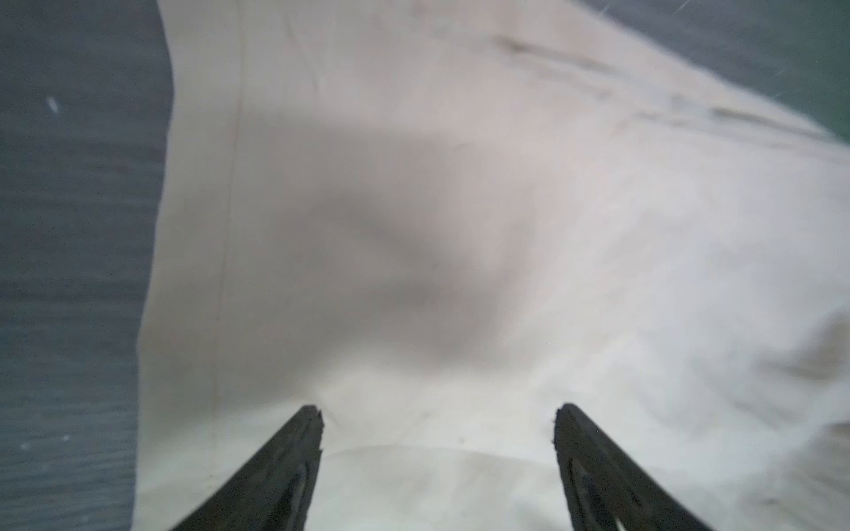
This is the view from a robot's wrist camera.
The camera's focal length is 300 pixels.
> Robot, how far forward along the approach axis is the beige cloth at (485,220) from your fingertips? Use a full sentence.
In the gripper's forward direction, the gap from the tips to the beige cloth at (485,220) measures 6.8cm.
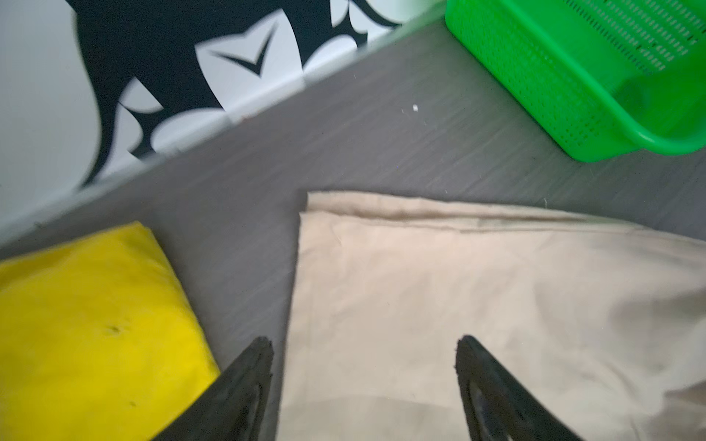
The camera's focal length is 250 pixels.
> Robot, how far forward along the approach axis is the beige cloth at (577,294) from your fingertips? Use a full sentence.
In the gripper's forward direction, the gap from the tips to the beige cloth at (577,294) measures 15.2cm.
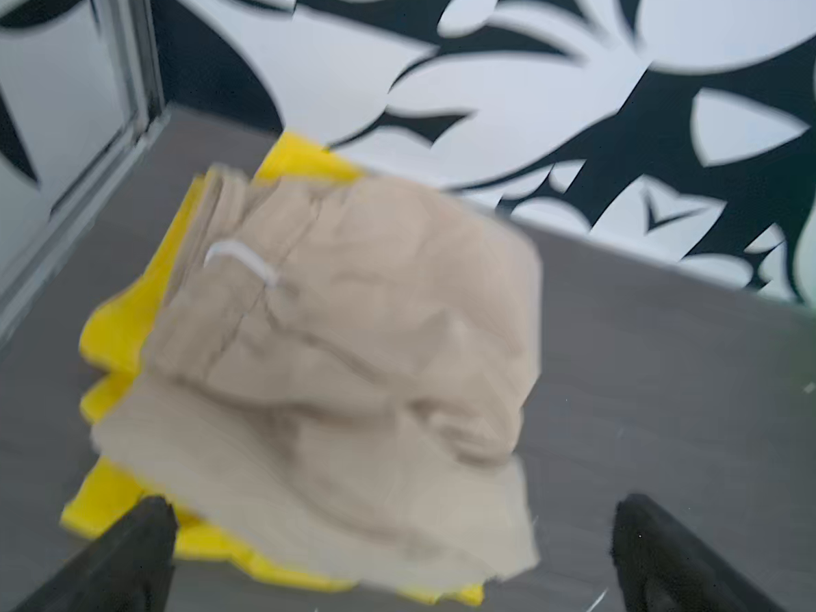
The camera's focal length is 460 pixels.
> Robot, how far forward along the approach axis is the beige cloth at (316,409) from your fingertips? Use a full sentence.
In the gripper's forward direction, the gap from the tips to the beige cloth at (316,409) measures 14.8cm.
